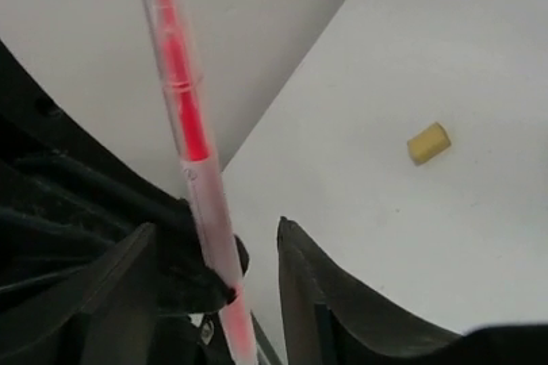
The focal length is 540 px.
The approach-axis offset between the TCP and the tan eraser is 9 inches.
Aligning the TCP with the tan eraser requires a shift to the right.
